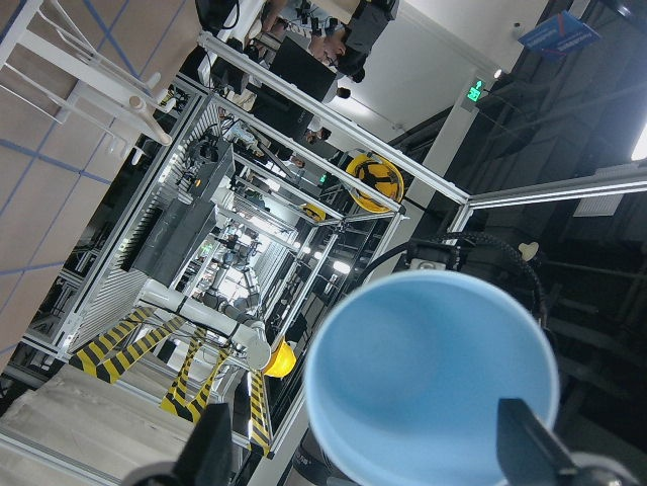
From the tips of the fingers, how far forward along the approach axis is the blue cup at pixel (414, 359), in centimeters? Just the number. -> 10.0
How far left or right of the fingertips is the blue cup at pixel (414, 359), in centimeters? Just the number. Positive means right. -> 3.6
